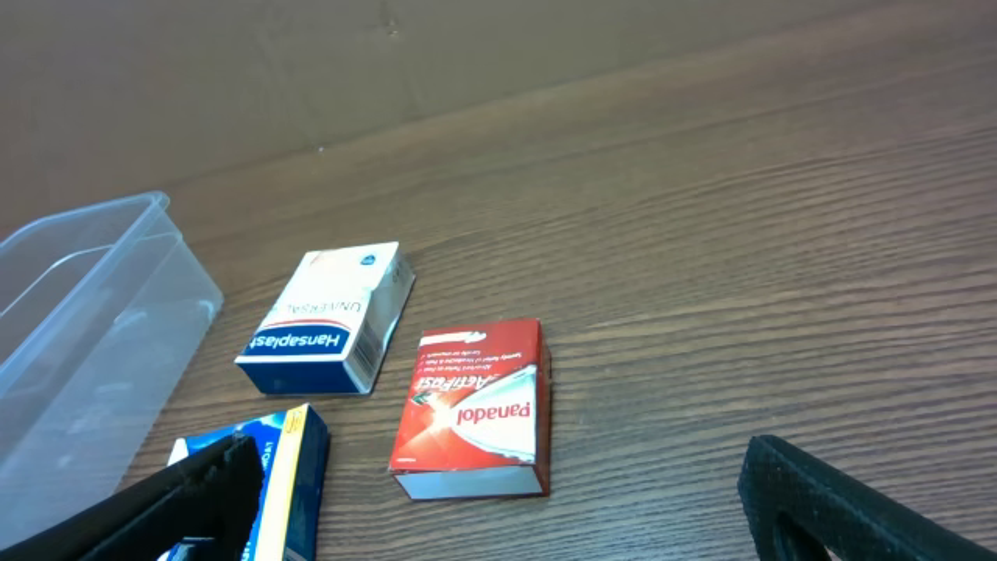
1. How far must the jaws travel forward to reach the level of the red box near [472, 443] in inches? Round it. Answer in a sentence.
To be level with the red box near [472, 443], the gripper must still advance 4 inches.
2. What is the projected distance from the fingertips to the container near [109, 290] along the approach direction in inches? Round it. Answer in a sentence.
The gripper's remaining advance to be level with the container near [109, 290] is 8 inches.
3. need to line the fingers up with the red box near [472, 443], which way, left or right? Answer in a sentence.
Aligning the TCP with the red box near [472, 443] requires a shift to the left.
4. Tell me the sideways distance I'd have to cover to line up with the container near [109, 290]. Answer in inches. Round it. Answer in a sentence.
Lining my fingers up with the container near [109, 290] takes a sideways move of 9 inches to the left.
